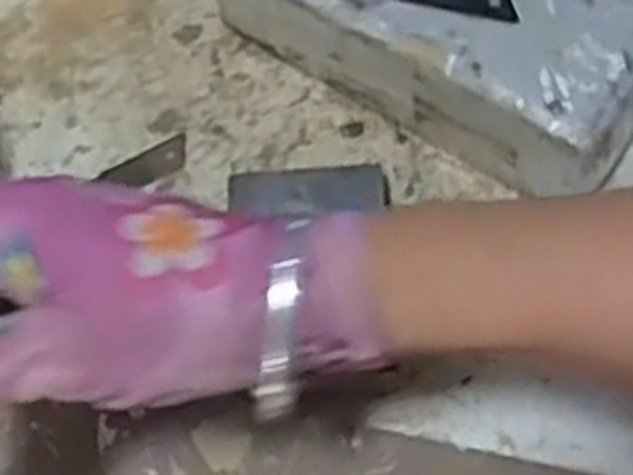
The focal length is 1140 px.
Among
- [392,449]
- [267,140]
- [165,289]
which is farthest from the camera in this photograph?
[267,140]

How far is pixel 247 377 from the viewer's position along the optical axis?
31.0 cm

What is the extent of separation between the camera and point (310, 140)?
550 millimetres

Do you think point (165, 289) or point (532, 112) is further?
point (532, 112)

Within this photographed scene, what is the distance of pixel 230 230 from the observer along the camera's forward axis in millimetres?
315

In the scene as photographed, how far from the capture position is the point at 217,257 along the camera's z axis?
306 mm

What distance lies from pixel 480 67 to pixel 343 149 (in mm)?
90

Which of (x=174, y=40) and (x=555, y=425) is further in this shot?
(x=174, y=40)

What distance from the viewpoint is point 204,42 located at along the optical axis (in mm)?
578

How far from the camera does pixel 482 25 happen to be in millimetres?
488

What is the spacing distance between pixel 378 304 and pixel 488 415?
195mm

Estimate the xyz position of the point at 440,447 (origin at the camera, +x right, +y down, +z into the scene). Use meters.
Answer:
(0.051, 0.086, 0.468)

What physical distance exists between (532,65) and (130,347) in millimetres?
249

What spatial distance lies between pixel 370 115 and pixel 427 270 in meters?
0.254

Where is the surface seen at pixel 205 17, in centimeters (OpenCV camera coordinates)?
(-5.6, -11.2, 58.3)

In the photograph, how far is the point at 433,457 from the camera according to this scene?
46.5cm

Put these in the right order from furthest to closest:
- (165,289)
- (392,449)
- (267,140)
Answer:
(267,140), (392,449), (165,289)

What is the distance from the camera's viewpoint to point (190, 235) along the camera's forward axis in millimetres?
309

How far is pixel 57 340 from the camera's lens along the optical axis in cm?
29.8

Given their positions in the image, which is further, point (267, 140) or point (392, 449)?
point (267, 140)

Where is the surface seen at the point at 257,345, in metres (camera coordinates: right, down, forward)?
(-0.016, 0.029, 0.308)

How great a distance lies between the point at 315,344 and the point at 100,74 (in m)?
0.310

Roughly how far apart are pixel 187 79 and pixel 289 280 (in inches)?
11.09
